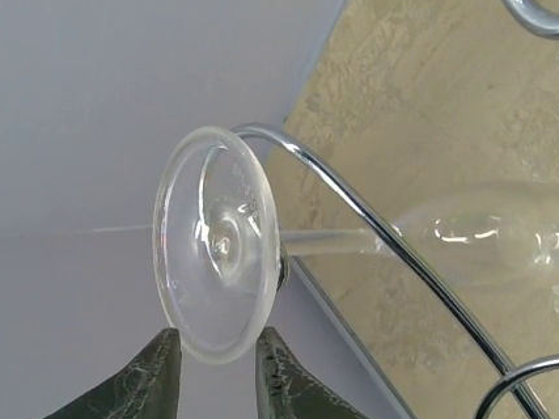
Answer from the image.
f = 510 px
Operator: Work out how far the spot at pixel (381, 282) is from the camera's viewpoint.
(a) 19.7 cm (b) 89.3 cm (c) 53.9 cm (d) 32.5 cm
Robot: (c)
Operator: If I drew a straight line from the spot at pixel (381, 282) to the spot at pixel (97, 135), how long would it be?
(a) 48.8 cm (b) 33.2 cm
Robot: (b)
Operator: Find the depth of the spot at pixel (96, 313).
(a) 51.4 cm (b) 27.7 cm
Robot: (a)
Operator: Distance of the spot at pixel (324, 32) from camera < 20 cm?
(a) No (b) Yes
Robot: (a)
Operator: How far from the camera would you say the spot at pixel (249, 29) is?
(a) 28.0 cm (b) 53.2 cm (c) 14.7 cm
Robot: (b)
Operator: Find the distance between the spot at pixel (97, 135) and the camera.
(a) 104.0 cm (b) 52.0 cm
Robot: (b)
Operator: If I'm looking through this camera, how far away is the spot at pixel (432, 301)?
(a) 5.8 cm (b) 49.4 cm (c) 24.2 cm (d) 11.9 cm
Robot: (b)
